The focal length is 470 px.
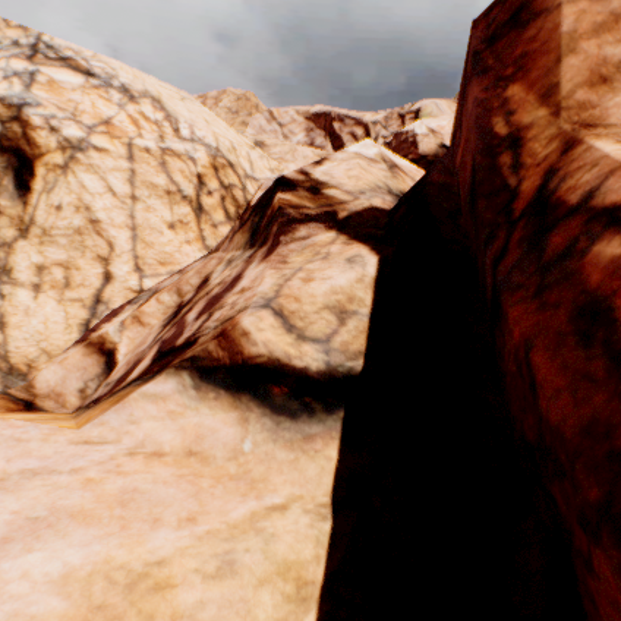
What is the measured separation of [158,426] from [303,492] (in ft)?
4.25

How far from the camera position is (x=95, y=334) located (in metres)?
6.94

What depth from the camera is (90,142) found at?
45.0 ft

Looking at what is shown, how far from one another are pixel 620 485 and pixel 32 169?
15.1m

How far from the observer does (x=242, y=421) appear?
12.9ft

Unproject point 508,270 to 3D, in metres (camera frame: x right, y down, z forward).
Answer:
(1.30, -0.26, 3.01)

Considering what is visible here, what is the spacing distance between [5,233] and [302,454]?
40.6 ft

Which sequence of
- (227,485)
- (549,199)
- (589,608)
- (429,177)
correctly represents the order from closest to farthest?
(589,608)
(549,199)
(227,485)
(429,177)

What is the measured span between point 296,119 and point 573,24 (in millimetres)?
71708

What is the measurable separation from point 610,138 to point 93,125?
14.4 metres

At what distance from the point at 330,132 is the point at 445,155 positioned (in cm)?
6415

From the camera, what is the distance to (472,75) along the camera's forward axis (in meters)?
4.41

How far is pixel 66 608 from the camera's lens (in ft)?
7.97

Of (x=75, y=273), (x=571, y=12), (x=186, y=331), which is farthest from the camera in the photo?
(x=75, y=273)

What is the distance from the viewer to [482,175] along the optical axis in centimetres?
381

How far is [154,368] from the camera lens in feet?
14.9

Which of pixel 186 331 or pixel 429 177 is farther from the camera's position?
pixel 429 177

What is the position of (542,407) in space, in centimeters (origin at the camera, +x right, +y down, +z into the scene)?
(120, 51, 235)

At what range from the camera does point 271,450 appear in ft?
12.3

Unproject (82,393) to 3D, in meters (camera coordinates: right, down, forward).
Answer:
(-2.97, 1.10, 6.24)

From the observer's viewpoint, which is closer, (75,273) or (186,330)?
(186,330)

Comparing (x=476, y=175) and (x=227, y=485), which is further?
(x=476, y=175)

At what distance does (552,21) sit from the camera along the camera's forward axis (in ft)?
12.4
